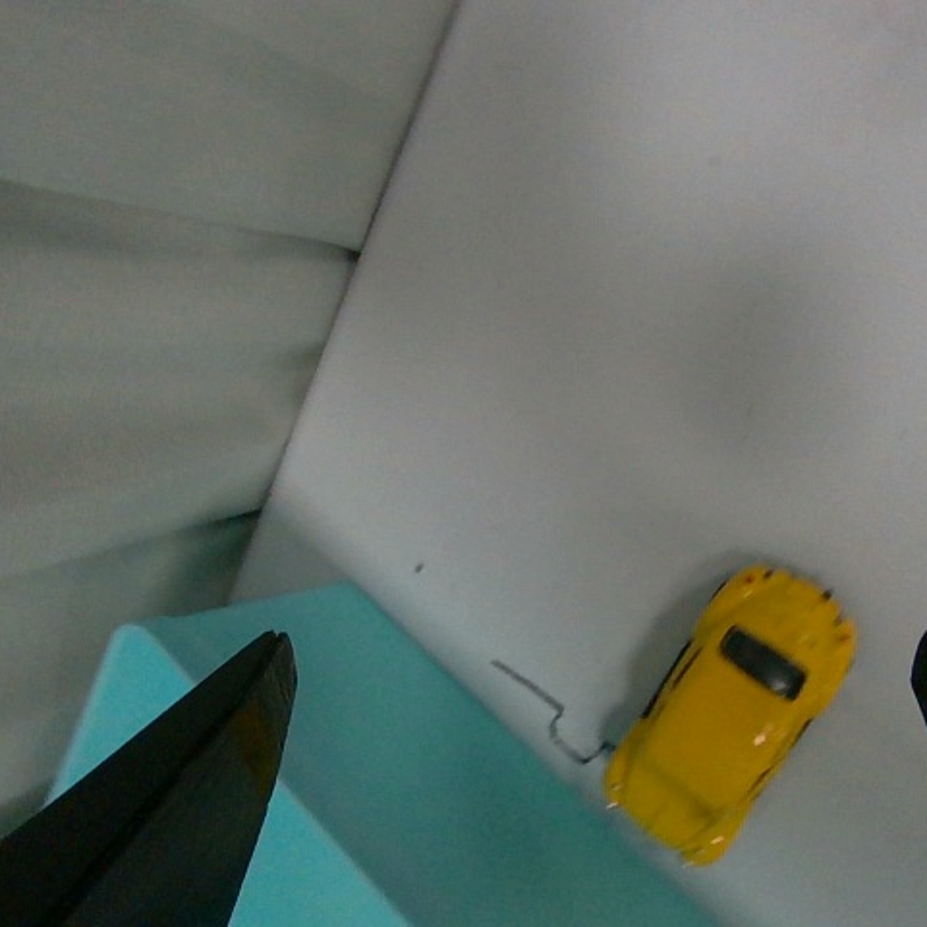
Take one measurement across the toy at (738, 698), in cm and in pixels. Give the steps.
True span ≈ 9.8 cm
Edges: (649, 833), (813, 586)
Apparent span = √((813 - 649)² + (833 - 586)²) = 296 px
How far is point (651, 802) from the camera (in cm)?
25.2
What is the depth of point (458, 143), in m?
0.288
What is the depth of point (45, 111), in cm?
17.6
